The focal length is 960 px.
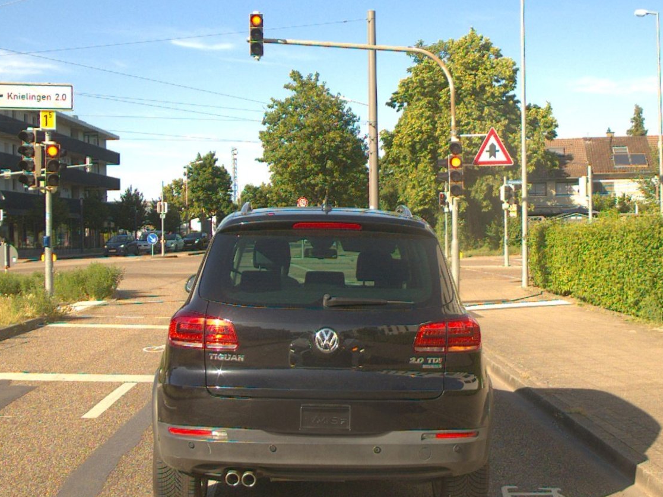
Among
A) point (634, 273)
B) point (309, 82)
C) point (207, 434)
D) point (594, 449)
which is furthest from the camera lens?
point (309, 82)

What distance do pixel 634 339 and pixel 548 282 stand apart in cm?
929

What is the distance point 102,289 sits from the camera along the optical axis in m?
21.7

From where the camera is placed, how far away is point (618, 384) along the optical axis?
9.25 m

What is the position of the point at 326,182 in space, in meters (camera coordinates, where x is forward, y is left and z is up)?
(68.57, 0.36, 4.53)

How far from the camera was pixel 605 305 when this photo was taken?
1768 cm

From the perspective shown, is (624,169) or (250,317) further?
(624,169)

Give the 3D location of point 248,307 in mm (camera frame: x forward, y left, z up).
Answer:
(4866, 420, -283)

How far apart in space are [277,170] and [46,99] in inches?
1890

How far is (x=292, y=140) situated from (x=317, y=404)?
207 feet

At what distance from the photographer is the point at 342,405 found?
475 cm

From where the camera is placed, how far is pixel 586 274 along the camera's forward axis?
18.7m

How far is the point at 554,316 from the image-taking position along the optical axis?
53.6ft

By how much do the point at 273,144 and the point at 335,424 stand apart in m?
65.6

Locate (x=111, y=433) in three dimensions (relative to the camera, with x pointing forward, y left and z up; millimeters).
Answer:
(7378, 1680, -1350)

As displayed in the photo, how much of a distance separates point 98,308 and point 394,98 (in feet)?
117

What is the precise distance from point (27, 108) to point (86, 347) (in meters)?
8.00

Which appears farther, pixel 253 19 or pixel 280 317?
pixel 253 19

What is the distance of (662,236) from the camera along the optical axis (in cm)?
1431

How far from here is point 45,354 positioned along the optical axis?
11.9m

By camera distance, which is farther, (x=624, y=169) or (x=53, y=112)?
(x=624, y=169)

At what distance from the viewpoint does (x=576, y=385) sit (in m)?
9.12

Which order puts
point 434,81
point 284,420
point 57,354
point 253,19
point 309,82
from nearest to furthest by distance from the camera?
point 284,420, point 57,354, point 253,19, point 434,81, point 309,82
